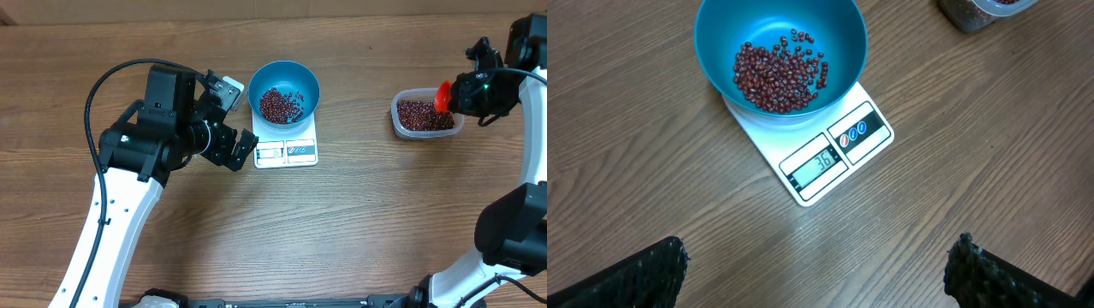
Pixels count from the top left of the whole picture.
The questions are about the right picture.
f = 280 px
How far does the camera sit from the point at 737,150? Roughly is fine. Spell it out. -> thirty-four centimetres
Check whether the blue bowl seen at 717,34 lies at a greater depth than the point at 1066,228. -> nope
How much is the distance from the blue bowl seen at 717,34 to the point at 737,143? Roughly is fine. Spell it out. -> twelve centimetres
